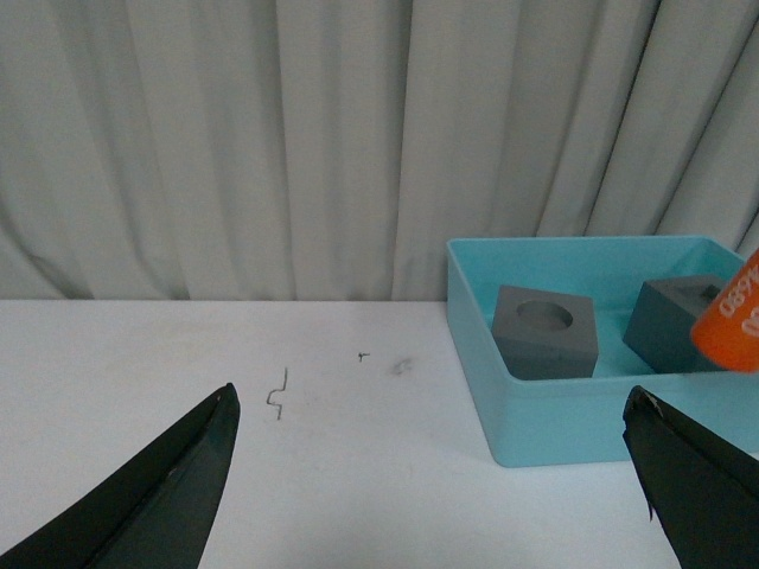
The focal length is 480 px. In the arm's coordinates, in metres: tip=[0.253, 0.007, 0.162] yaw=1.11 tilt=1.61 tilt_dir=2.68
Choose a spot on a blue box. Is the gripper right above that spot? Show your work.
Blue box: pixel (539, 421)
Where the gripper would land: below the picture
Gap right in the picture ≈ 0.121 m
Gap up in the picture ≈ 0.191 m
Picture right, in the arm's axes = (cos(yaw), sin(yaw)) = (cos(1.11), sin(1.11)) = (0.445, 0.896)
Picture up, in the arm's axes = (-sin(yaw), cos(yaw)) = (-0.896, 0.445)
Move = gap right × picture right + gap up × picture up = 0.121 × (0.445, 0.896) + 0.191 × (-0.896, 0.445) = (-0.117, 0.193) m
Goal = tip + move = (0.253, 0.007) + (-0.117, 0.193) = (0.136, 0.200) m
Length of the move = √((-0.117)² + 0.193²) = 0.226 m
Lined up (within 0.02 m)? 0.226 ≥ 0.02, so no
